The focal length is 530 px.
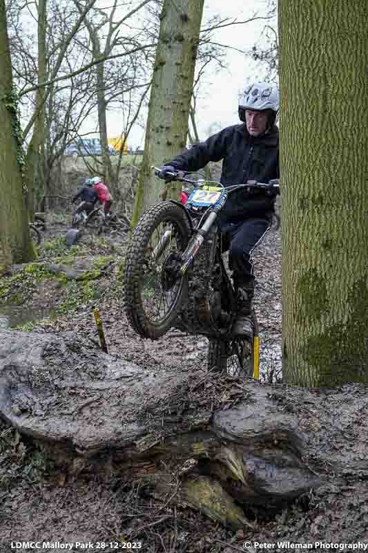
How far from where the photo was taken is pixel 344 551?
2.11 metres

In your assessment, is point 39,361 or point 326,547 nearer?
point 326,547

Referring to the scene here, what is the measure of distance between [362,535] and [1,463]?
211cm

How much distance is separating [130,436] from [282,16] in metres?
2.53

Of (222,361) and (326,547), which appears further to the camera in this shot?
(222,361)

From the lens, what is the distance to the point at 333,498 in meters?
2.32

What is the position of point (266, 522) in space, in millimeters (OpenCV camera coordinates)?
(387, 1148, 2471)

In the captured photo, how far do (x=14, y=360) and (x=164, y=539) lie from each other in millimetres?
1619

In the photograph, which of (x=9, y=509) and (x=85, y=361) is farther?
(x=85, y=361)

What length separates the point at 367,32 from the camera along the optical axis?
292 centimetres

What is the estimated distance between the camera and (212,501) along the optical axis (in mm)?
2623

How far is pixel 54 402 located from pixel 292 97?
228cm

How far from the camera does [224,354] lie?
4445 mm

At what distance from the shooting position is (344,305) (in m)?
3.07

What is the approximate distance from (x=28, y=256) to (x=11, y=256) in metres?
0.38

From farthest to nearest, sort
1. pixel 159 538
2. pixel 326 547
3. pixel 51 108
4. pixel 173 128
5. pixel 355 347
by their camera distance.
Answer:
pixel 51 108, pixel 173 128, pixel 355 347, pixel 159 538, pixel 326 547

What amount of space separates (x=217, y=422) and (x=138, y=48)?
31.5 ft

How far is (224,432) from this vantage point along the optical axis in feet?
8.39

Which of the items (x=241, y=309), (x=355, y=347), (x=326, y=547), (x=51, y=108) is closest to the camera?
(x=326, y=547)

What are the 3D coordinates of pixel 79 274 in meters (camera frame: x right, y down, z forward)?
(-1.65, -0.03, 8.41)

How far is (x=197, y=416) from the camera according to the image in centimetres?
270

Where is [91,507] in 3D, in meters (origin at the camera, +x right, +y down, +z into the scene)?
(-0.49, 1.22, 2.79)

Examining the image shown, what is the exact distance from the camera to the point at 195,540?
2553 mm
